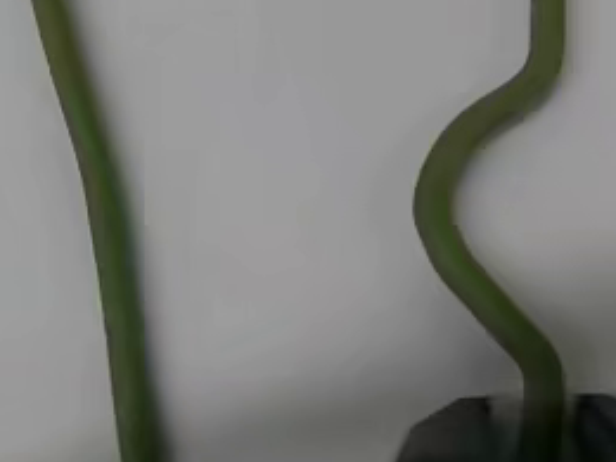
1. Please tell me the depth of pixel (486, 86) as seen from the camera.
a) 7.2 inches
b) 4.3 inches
b) 4.3 inches
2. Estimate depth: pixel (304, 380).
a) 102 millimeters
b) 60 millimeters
a) 102 millimeters
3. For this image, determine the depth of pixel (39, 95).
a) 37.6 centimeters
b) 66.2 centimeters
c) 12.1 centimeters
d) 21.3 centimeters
c) 12.1 centimeters
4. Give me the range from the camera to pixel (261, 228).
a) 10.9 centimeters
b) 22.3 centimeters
a) 10.9 centimeters
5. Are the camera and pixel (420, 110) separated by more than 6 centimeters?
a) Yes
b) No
a) Yes
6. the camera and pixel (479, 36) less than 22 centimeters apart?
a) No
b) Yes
b) Yes
